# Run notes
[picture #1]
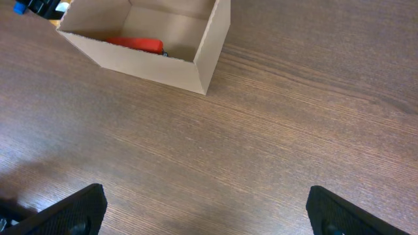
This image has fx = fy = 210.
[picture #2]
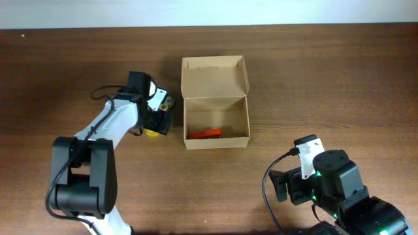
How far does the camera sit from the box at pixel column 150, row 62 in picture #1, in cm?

27.5 cm.

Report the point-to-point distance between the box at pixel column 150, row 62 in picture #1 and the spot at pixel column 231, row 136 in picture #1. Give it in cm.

15.2 cm.

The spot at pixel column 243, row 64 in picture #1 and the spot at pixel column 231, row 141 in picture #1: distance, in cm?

12.4 cm.

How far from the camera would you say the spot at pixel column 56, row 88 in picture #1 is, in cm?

36.5 cm.

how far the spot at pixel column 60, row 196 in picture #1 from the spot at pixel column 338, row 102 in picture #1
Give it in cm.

43.8 cm.

